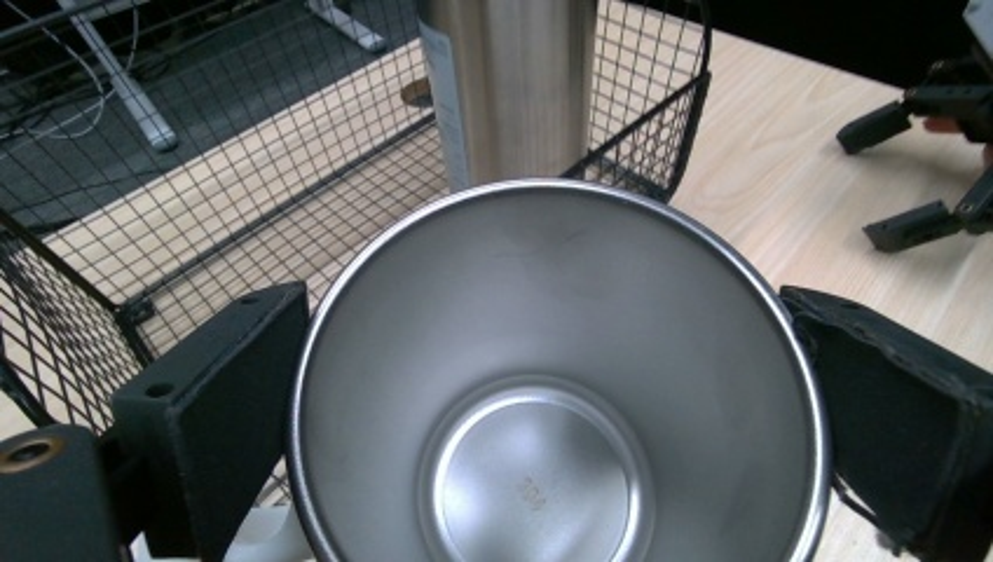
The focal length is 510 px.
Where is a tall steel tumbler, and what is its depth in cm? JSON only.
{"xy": [509, 48], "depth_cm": 22.2}
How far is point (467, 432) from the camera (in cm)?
11.8
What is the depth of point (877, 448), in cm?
7.0
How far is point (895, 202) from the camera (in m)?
0.35
